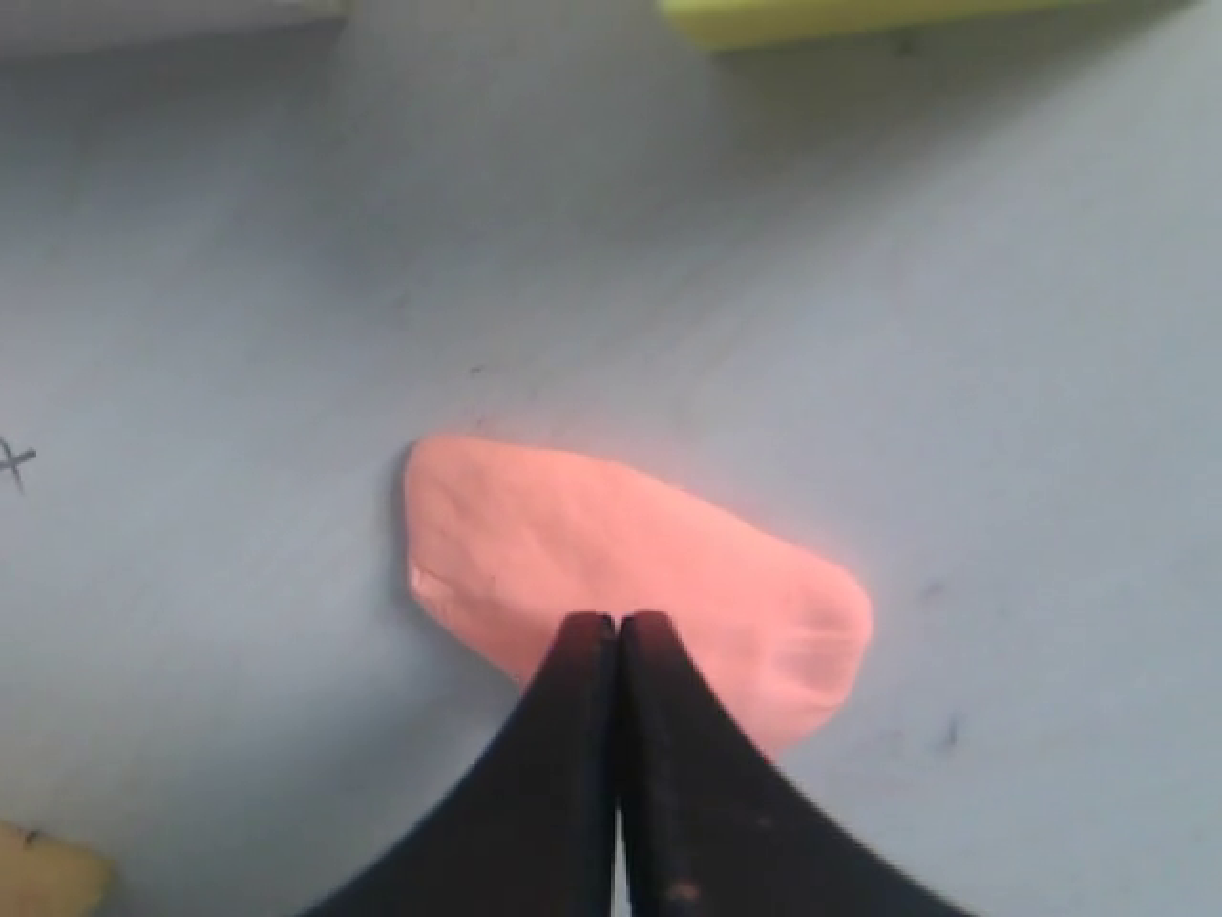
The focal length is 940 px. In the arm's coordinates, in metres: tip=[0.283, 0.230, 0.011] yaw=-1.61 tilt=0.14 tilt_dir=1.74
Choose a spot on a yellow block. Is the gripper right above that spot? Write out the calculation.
Yellow block: pixel (718, 33)
Going straight down, the gripper lands at: (634, 609)
Error right in the image ≈ 0.007 m
Error up in the image ≈ 0.077 m
Image right, in the arm's axes = (cos(yaw), sin(yaw)) = (cos(-1.61), sin(-1.61)) = (-0.039, -0.999)
Image up, in the arm's axes = (-sin(yaw), cos(yaw)) = (0.999, -0.039)
Move = error right × image right + error up × image up = 0.007 × (-0.039, -0.999) + 0.077 × (0.999, -0.039) = (0.077, -0.010) m
Goal = tip + move = (0.283, 0.230) + (0.077, -0.010) = (0.360, 0.220) m
Distance to move = √(0.077² + (-0.010)²) = 0.078 m
Lined up (within 0.02 m)? 0.078 ≥ 0.02, so no
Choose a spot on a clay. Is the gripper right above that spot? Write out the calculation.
Clay: pixel (524, 535)
Going straight down, the gripper lands at: (634, 609)
Error right in the image ≈ -0.016 m
Error up in the image ≈ 0.009 m
Image right, in the arm's axes = (cos(yaw), sin(yaw)) = (cos(-1.61), sin(-1.61)) = (-0.039, -0.999)
Image up, in the arm's axes = (-sin(yaw), cos(yaw)) = (0.999, -0.039)
Move = error right × image right + error up × image up = -0.016 × (-0.039, -0.999) + 0.009 × (0.999, -0.039) = (0.010, 0.016) m
Goal = tip + move = (0.283, 0.230) + (0.010, 0.016) = (0.293, 0.246) m
Distance to move = √(0.010² + 0.016²) = 0.019 m
Lined up (within 0.02 m)? 0.019 < 0.02, so yes
